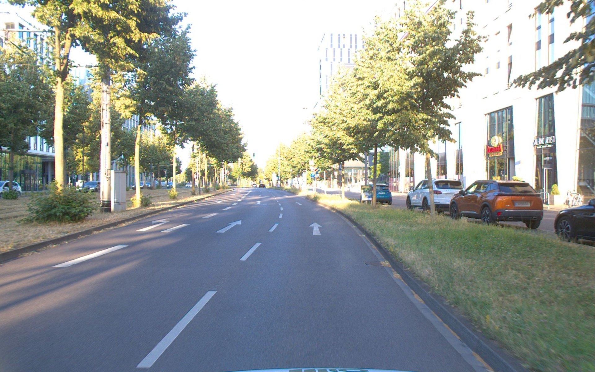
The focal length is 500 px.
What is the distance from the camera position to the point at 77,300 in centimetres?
645

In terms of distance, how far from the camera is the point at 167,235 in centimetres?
1423

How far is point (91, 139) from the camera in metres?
52.6

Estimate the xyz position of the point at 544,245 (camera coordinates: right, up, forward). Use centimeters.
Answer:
(509, -125, 1049)

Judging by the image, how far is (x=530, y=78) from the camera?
25.3 ft

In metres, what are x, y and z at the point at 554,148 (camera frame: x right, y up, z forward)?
(16.37, 2.10, 32.53)

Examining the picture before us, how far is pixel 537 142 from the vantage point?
112 feet

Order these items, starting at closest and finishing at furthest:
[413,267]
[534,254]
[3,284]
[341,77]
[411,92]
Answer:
[3,284] → [413,267] → [534,254] → [411,92] → [341,77]

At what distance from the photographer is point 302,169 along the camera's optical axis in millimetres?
74814

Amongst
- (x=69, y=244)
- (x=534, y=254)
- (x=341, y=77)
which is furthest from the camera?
(x=341, y=77)

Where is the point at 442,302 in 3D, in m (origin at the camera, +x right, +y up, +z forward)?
(1.77, -1.44, 6.34)

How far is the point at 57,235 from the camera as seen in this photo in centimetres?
1198

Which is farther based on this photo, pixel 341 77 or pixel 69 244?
pixel 341 77

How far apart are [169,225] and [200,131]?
60.8ft

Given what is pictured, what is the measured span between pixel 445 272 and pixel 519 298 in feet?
5.70

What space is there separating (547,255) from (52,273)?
8.85 m

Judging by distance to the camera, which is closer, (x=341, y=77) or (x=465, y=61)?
(x=465, y=61)

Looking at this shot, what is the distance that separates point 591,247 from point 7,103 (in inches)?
1419

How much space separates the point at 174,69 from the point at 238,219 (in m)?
8.09

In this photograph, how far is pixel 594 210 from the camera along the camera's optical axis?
11.3 m

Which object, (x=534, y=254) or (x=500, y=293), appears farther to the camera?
(x=534, y=254)

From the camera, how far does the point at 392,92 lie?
14783 mm

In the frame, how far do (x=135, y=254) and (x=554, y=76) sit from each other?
328 inches
